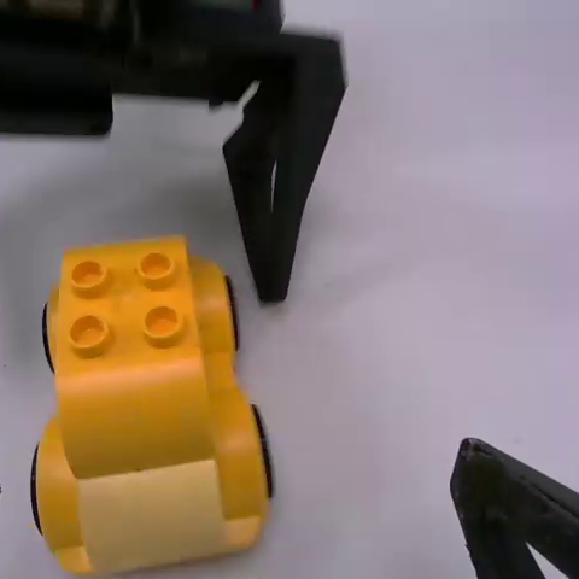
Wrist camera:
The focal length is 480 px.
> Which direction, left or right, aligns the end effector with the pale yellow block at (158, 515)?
Left
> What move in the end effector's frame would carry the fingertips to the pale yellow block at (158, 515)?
Left: 0.015 m; down: 0.022 m; forward: 0.006 m
